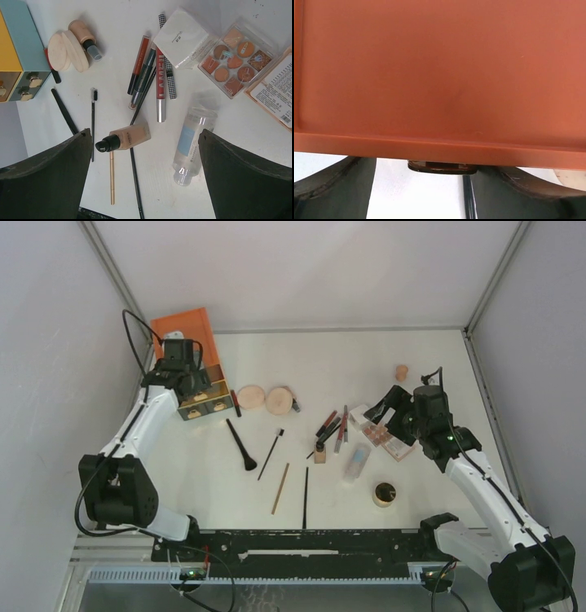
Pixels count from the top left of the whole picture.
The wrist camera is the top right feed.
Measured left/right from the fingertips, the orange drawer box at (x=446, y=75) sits 1.0cm right.
